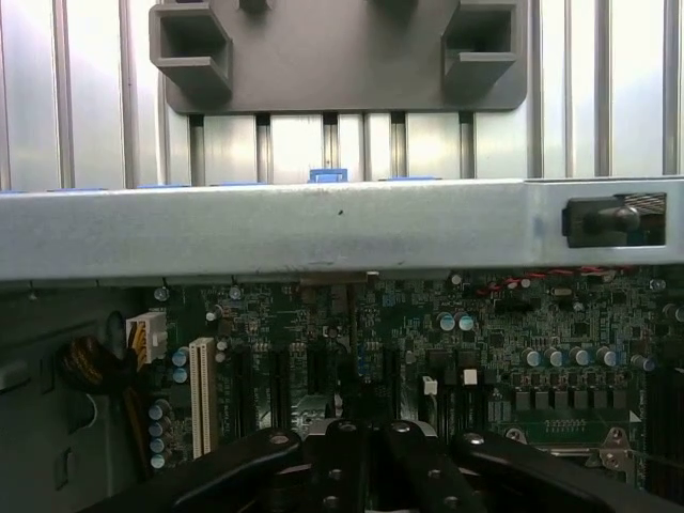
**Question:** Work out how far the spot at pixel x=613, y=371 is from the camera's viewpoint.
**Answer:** 22.7 centimeters

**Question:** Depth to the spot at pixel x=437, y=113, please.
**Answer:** 24.6 centimeters

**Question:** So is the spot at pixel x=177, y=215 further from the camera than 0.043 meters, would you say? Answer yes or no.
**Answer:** yes

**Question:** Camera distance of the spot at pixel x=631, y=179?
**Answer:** 8.0 centimeters

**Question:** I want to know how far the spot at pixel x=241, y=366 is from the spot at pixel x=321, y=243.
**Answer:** 16.8 centimeters

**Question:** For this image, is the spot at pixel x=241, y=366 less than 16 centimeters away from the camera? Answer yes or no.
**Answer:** no

